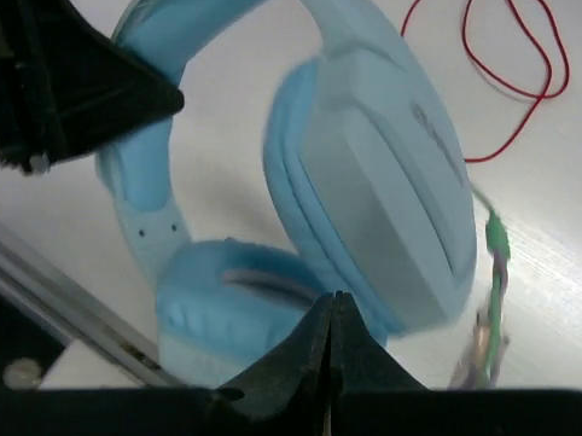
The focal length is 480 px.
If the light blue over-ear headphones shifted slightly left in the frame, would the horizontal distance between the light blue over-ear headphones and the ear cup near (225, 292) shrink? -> yes
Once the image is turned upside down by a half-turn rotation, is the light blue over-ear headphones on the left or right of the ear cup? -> left
